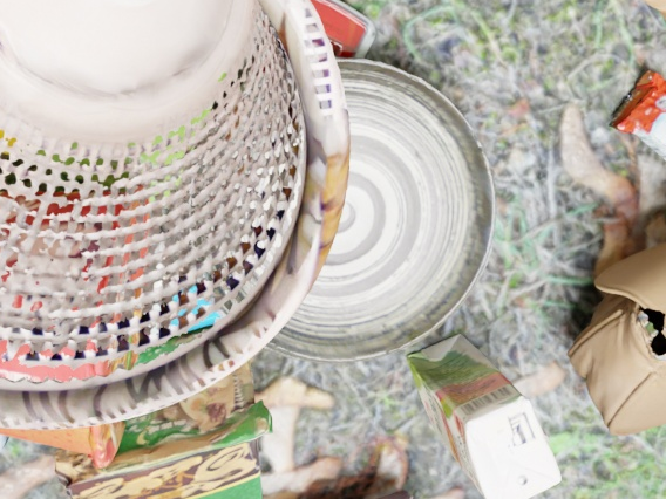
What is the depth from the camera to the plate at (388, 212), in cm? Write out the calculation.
Opposite edges: (403, 69), (329, 362)
Real size across the line of sight ~ 17.3 cm
Size in the image = sqrt((403 - 329)**2 + (362 - 69)**2) = 302 px
Focal length ~ 1080 px
Distance = focal length * real size / size in the image = 1080 * 17.3 / 302 = 61.9 cm
